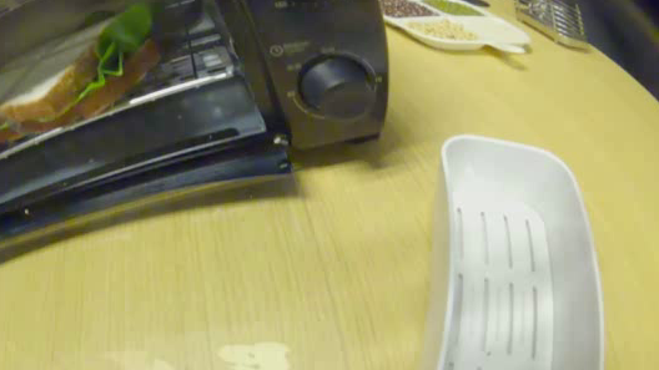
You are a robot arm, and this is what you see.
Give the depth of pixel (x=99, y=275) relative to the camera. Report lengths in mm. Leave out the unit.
204
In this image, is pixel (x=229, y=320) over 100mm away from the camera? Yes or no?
yes
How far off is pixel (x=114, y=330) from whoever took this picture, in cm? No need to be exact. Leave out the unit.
18
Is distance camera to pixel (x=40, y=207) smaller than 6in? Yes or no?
no
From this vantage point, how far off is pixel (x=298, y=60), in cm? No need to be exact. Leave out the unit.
19
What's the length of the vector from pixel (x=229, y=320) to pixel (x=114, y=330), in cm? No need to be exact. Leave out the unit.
6
